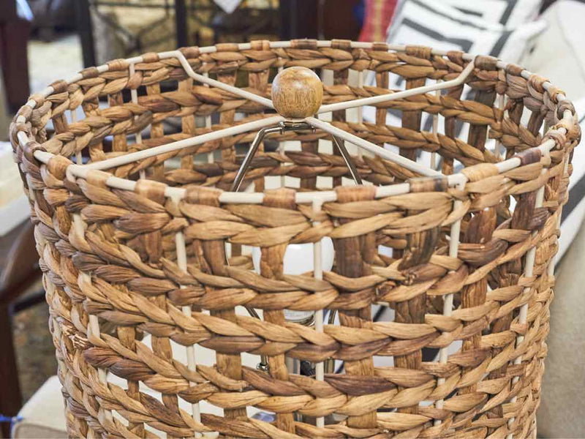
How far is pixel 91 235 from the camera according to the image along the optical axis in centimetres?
38

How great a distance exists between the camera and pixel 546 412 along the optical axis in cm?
81

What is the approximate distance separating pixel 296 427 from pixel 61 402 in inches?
23.9

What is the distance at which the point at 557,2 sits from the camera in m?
1.31

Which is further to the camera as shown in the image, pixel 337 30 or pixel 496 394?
pixel 337 30

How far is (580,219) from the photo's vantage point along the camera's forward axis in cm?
77

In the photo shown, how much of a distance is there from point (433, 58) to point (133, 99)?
0.99 feet

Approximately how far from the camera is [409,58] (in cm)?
69

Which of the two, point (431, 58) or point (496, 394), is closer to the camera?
point (496, 394)

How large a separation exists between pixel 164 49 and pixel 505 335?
2.07 meters

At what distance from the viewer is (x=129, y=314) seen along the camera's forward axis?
0.39 meters

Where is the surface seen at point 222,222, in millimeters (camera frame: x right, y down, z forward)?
(-36, 1, 347)

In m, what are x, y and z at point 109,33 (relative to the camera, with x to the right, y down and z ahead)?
(-0.63, -0.64, 2.33)

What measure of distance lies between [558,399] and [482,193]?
1.75ft

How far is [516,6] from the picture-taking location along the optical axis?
1.21m

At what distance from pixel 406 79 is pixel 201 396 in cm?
43

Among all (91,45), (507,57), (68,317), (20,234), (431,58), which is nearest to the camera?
(68,317)

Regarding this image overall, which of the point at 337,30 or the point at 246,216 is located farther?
the point at 337,30

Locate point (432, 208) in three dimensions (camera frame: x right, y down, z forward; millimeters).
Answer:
(74, -6, 354)

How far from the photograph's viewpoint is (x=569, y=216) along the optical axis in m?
0.74

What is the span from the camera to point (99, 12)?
2309 mm

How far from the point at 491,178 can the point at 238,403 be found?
190 mm

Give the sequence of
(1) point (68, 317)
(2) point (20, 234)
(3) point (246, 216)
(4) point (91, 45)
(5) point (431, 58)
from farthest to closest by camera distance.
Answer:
(4) point (91, 45)
(2) point (20, 234)
(5) point (431, 58)
(1) point (68, 317)
(3) point (246, 216)
